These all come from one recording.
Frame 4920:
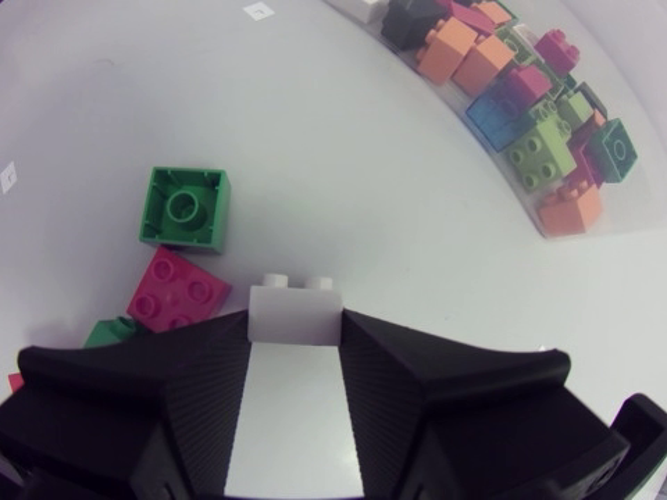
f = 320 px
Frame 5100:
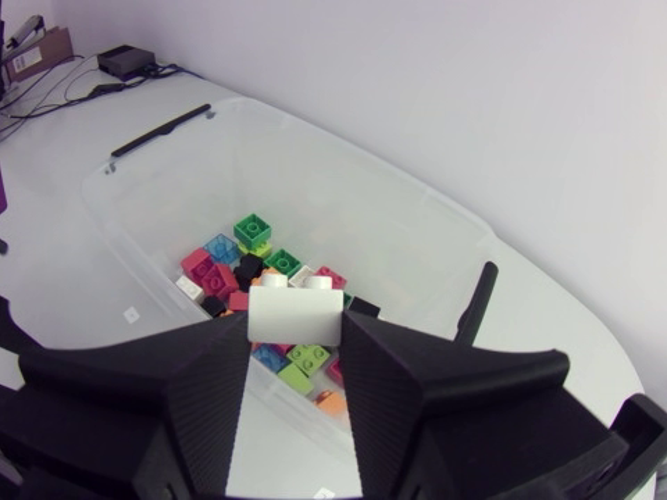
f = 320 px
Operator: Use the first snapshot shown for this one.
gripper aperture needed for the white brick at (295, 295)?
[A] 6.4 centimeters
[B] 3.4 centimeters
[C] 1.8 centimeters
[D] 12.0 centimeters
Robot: C
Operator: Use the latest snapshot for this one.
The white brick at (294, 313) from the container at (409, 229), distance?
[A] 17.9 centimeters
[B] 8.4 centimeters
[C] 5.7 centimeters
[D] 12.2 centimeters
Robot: A
